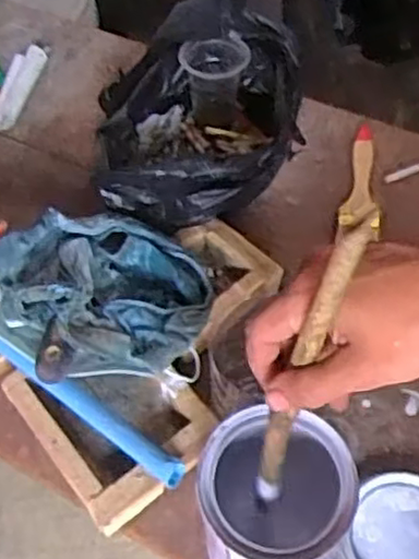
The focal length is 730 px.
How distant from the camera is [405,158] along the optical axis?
749 mm

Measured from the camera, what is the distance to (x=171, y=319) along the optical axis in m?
0.620

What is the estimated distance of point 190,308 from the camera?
63.1 cm

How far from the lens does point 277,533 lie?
20.48 inches

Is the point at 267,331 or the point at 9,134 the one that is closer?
the point at 267,331

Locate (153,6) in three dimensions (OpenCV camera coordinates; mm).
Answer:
(-111, -538, 1395)

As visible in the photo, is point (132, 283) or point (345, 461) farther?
point (132, 283)

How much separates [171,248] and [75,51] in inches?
13.15

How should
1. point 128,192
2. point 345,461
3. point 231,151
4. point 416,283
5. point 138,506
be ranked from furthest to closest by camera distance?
point 231,151, point 128,192, point 138,506, point 345,461, point 416,283

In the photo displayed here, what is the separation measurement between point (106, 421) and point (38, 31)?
51.9 cm

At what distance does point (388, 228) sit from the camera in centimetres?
73.5

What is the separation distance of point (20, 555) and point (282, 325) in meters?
0.898

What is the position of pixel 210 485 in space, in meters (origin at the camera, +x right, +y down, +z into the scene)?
(0.000, 0.134, 0.496)

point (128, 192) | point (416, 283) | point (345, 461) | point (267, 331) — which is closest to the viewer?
point (416, 283)

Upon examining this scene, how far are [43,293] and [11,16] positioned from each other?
18.29 inches

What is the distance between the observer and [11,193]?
2.600 ft

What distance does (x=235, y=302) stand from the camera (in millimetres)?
672

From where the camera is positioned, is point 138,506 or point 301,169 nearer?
point 138,506

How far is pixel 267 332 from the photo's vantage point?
38.9 centimetres

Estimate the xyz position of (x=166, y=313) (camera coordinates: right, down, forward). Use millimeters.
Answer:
(-37, 29, 626)

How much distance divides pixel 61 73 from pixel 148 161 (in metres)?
0.194

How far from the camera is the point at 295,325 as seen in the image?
378 millimetres

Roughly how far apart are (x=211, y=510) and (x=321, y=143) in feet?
1.396
